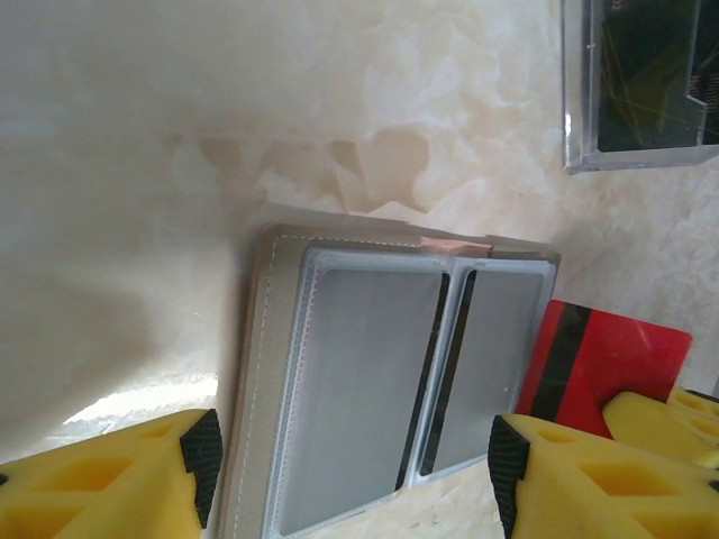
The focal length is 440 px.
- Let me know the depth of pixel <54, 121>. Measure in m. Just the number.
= 0.085
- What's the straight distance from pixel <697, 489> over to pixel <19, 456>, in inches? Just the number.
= 4.9
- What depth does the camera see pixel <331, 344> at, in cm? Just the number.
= 12.9
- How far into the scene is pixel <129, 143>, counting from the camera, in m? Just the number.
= 0.093
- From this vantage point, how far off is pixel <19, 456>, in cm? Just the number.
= 9.5
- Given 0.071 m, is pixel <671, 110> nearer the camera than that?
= no
